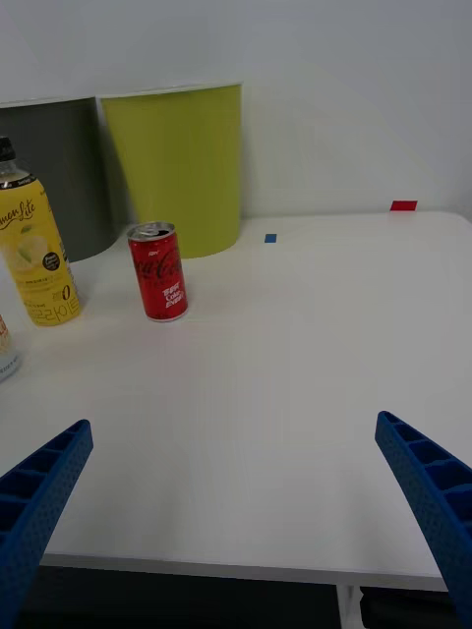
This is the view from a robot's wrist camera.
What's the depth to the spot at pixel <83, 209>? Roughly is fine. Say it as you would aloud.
Fifty-nine centimetres.
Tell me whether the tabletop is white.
Yes, the tabletop is white.
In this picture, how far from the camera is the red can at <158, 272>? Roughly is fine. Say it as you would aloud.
Forty-one centimetres.
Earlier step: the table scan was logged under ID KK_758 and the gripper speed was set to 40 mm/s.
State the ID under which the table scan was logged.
The table scan was logged under ID KK_758.
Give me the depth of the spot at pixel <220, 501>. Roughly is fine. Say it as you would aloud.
Twenty-six centimetres.
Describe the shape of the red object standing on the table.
It is a cylinder.
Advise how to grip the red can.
Grip its sides gently, keeping it upright.
